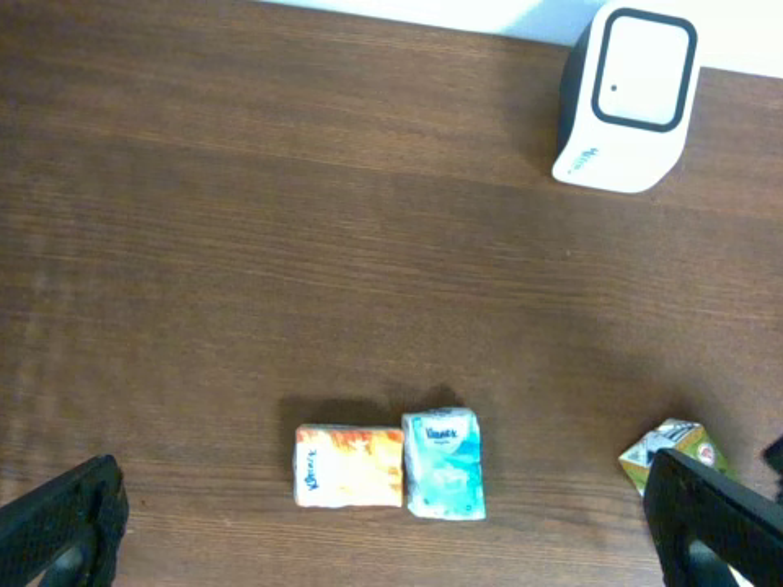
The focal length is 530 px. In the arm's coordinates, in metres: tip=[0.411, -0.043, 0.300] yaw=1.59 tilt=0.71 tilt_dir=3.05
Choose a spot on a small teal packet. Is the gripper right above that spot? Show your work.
Small teal packet: pixel (441, 431)
Where the gripper would land: (349, 443)
Gap right in the image: about 0.064 m
Gap up in the image: about 0.009 m
Image right, in the arm's axes = (cos(yaw), sin(yaw)) = (cos(1.59), sin(1.59)) = (-0.019, 1.000)
Image up, in the arm's axes = (-sin(yaw), cos(yaw)) = (-1.000, -0.019)
Move = gap right * image right + gap up * image up = 0.064 * (-0.019, 1.000) + 0.009 * (-1.000, -0.019) = (-0.010, 0.064) m
Goal = tip + move = (0.411, -0.043) + (-0.010, 0.064) = (0.401, 0.021) m
Length of the move = sqrt((-0.010)^2 + 0.064^2) = 0.065 m
Lined up (within 0.02 m)? 0.065 >= 0.02, so no
